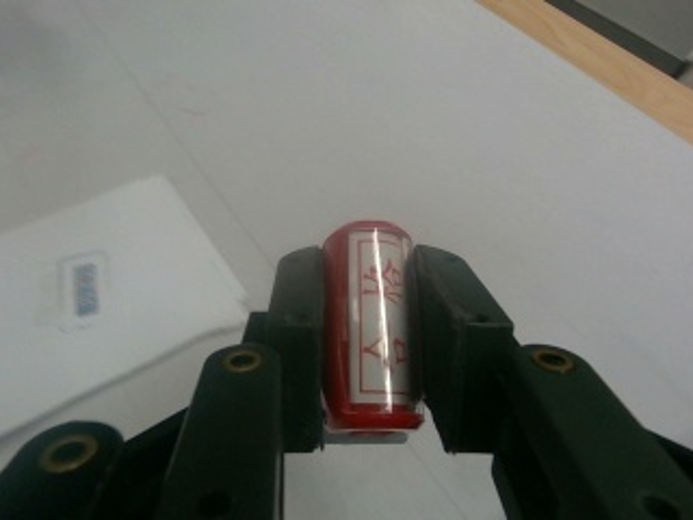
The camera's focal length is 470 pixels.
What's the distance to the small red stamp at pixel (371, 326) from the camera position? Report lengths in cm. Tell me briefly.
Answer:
Along the camera's viewing axis, the small red stamp at pixel (371, 326) is 9 centimeters out.
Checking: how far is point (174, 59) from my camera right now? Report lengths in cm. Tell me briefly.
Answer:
Point (174, 59) is at a depth of 34 centimeters.
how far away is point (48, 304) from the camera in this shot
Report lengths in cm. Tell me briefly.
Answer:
From the viewpoint of this photo, point (48, 304) is 22 centimeters away.
